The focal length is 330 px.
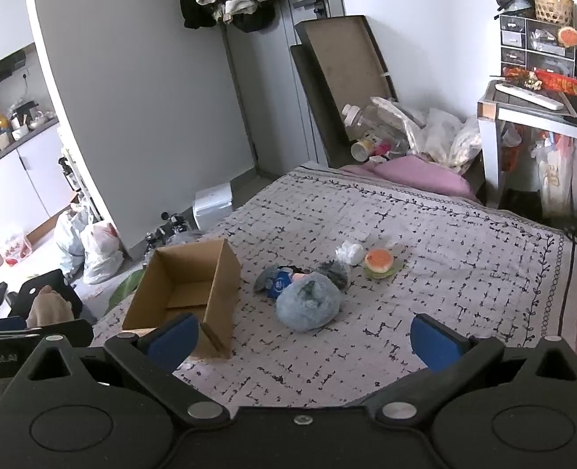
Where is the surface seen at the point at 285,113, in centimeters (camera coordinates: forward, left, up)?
(160.3, 1.8, 61.4)

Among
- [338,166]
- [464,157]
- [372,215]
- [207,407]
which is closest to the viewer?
[207,407]

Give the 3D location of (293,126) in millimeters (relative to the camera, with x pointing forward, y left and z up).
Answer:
(1616, -23, 548)

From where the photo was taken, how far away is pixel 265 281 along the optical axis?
0.589 meters

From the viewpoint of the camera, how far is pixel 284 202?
0.804 m

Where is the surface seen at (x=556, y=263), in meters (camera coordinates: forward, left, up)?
(0.450, -0.481, -0.052)

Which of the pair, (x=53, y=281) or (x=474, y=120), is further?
(x=53, y=281)

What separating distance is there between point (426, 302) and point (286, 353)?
226mm

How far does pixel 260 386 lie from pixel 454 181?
63.0 centimetres

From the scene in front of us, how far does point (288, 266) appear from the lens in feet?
2.040

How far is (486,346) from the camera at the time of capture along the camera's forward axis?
0.239ft

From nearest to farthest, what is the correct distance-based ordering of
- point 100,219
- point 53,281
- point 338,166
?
1. point 338,166
2. point 53,281
3. point 100,219

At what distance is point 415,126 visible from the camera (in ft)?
2.751

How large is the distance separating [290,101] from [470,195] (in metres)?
1.087

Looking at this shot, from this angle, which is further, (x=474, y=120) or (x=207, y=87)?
(x=207, y=87)

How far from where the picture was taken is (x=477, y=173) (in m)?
0.799

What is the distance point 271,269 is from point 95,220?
1.335m

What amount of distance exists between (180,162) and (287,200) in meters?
1.045

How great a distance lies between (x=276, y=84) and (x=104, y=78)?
2.735ft

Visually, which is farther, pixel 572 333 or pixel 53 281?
pixel 53 281

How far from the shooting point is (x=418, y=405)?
5.5 cm

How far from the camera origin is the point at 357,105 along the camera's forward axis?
3.301 ft

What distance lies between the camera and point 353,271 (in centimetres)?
58.3
